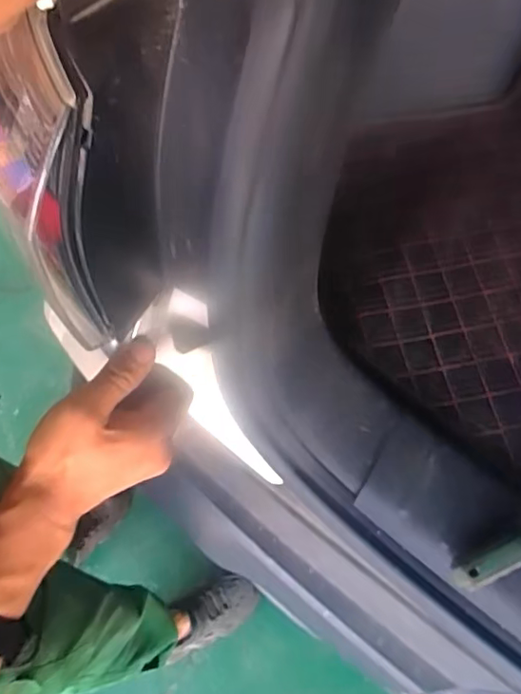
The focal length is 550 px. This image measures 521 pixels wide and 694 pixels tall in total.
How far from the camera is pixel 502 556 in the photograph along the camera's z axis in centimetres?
45.5

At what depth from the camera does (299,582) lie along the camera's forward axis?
550mm

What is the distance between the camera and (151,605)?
39.23 inches

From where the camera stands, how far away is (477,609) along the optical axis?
1.562ft

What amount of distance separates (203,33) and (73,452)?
0.789ft

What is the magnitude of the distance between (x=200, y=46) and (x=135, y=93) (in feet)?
0.117

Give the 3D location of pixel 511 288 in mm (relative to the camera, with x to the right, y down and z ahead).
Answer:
(268, -66, 590)

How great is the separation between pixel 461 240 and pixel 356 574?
1.187ft

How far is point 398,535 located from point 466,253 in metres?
0.306

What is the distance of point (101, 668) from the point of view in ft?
2.693

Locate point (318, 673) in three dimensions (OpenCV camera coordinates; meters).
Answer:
(0.117, 0.654, 1.162)

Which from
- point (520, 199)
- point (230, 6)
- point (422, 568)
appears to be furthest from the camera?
point (520, 199)

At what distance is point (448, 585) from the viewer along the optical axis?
482 millimetres

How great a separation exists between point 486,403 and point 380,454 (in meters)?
0.130

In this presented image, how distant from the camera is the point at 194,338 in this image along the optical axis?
1.350ft

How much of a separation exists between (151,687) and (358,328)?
3.203ft

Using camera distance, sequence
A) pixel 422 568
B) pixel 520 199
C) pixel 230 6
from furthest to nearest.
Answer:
1. pixel 520 199
2. pixel 422 568
3. pixel 230 6

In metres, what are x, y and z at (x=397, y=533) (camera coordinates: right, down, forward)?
(0.120, 0.160, 0.495)

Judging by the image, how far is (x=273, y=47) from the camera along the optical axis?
213mm

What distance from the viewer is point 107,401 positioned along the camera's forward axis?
342 millimetres

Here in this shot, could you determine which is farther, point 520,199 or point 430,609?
point 520,199
